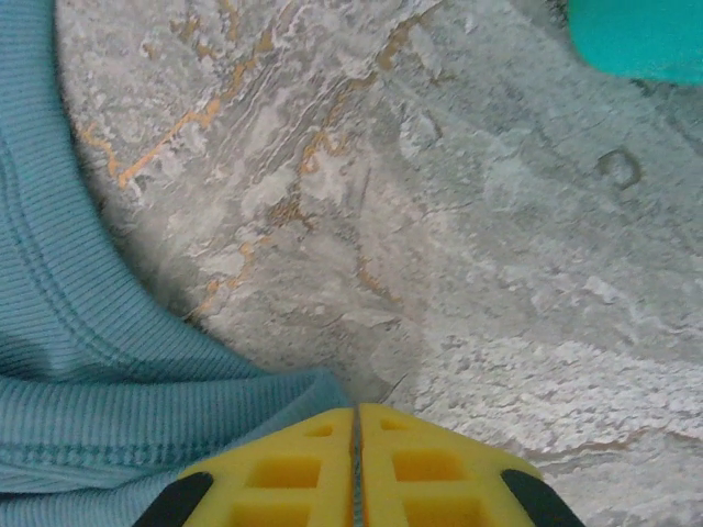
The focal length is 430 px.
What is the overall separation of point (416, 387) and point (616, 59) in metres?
0.101

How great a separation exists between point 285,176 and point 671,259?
120 mm

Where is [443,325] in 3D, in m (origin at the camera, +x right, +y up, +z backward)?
(0.026, -0.018, -0.125)

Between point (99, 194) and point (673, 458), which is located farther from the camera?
point (673, 458)

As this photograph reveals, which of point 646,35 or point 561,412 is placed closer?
point 646,35

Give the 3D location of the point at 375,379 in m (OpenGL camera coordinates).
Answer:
(0.006, -0.034, -0.125)

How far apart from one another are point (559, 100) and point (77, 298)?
13.9cm

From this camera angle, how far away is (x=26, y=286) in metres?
0.103

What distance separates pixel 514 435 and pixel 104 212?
0.134m

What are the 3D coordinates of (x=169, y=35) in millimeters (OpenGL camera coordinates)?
(-47, 59, -109)

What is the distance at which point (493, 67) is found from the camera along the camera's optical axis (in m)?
0.119

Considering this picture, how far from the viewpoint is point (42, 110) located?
4.22 inches

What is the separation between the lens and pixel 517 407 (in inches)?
5.14

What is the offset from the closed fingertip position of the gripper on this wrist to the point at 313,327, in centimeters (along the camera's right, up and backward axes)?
(-1.2, 1.7, -2.8)

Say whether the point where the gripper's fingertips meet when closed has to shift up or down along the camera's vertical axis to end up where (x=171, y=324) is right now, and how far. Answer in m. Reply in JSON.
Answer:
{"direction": "up", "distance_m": 0.020}

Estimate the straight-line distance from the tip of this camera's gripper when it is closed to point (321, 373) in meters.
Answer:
0.023

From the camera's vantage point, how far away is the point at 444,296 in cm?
12.4

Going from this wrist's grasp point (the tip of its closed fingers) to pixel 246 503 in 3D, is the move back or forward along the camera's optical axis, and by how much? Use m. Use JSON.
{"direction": "back", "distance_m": 0.035}

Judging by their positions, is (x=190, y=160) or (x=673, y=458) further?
(x=673, y=458)

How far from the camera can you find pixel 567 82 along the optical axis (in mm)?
122

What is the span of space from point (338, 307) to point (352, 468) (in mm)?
56

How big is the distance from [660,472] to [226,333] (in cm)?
14.5

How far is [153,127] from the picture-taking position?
11.1 centimetres

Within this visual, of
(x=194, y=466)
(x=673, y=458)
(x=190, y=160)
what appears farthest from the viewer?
(x=673, y=458)

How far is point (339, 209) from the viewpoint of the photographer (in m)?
0.119

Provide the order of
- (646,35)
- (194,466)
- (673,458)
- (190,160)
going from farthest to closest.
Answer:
(673,458), (190,160), (646,35), (194,466)

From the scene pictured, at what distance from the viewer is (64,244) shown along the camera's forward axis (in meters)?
0.104
